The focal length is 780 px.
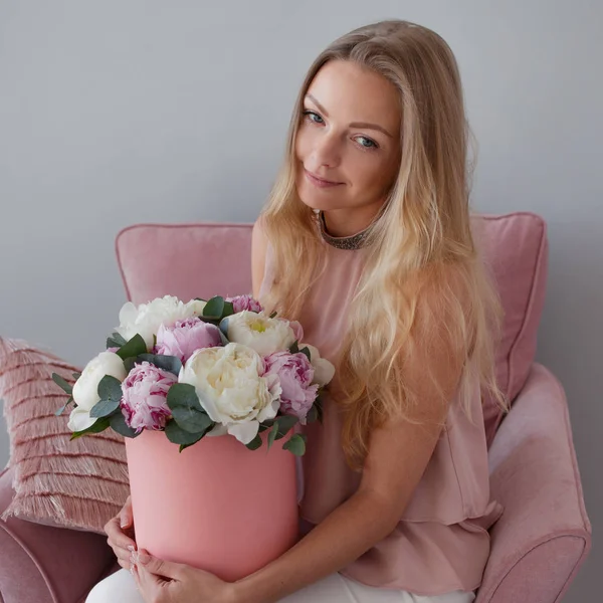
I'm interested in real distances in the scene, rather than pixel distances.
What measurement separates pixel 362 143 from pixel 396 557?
27.0 inches

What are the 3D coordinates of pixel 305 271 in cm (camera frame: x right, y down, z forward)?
(1, -6, 146)

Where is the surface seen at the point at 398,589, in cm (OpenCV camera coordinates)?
(16, 47, 127)

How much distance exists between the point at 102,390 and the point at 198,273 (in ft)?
2.54

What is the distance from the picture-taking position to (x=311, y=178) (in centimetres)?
131

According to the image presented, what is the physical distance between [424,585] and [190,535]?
42 cm

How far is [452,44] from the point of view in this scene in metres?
1.84

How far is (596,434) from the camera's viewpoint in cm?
204

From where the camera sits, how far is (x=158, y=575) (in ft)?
3.68

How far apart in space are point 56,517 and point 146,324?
1.72 ft

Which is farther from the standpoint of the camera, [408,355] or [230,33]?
[230,33]

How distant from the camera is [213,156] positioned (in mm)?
2018

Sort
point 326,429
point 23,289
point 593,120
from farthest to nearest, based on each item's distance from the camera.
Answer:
point 23,289 → point 593,120 → point 326,429

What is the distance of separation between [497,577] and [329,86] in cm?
83

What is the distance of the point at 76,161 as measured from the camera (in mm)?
2074

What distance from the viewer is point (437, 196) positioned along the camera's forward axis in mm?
1274

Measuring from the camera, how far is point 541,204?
1897 millimetres

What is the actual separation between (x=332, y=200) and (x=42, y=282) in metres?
1.17

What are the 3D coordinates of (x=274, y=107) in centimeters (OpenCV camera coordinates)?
(-7, -49, 196)

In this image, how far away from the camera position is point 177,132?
202 cm

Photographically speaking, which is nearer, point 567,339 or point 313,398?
point 313,398

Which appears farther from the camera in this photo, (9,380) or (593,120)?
(593,120)

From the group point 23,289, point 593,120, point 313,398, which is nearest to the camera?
point 313,398
